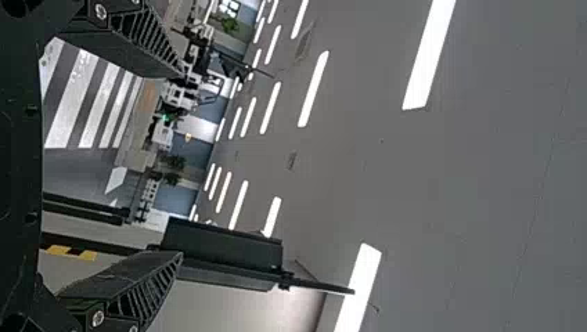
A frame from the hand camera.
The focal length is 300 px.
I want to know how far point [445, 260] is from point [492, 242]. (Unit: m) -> 0.31 m
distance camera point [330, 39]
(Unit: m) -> 4.69 m
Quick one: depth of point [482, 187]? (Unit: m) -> 1.72 m
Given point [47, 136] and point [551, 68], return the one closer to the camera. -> point [551, 68]
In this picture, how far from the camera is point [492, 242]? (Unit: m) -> 1.57 m
